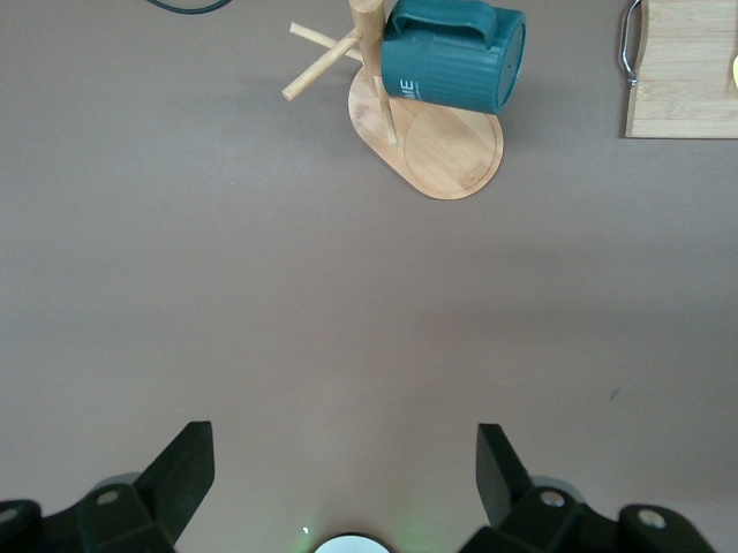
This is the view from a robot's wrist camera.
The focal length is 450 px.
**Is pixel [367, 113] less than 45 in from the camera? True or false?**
True.

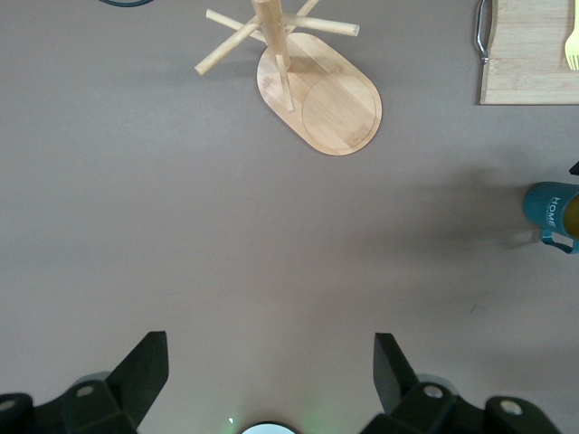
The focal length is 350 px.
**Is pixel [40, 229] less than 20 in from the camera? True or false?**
False.

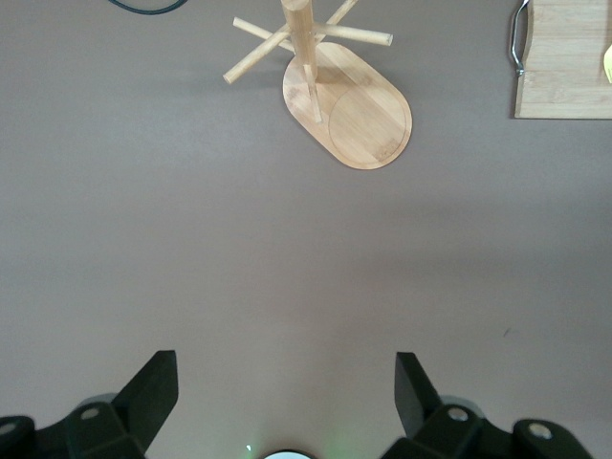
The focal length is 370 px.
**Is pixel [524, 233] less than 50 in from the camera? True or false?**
True.

